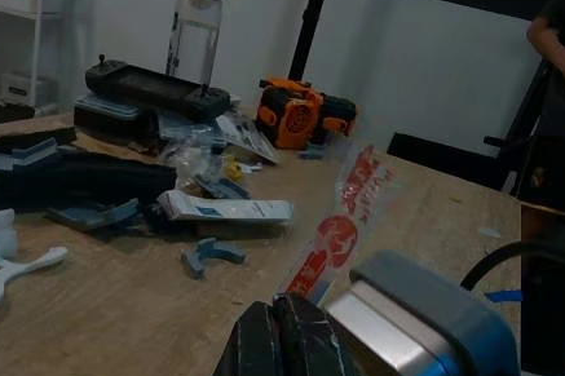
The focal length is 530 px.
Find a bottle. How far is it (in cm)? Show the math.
Position in the image: (195, 35)
Edge pixels: (175, 19), (219, 28)
Size in the image = √((219 - 175)² + (28 - 19)²) = 45 px
Actual size ≈ 6.9 cm
Depth = focal length × actual size / size in the image = 530 × 6.9 / 45 = 81.3 cm
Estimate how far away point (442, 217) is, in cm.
75.1
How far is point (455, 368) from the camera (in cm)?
13.0
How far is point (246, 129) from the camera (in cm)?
81.3
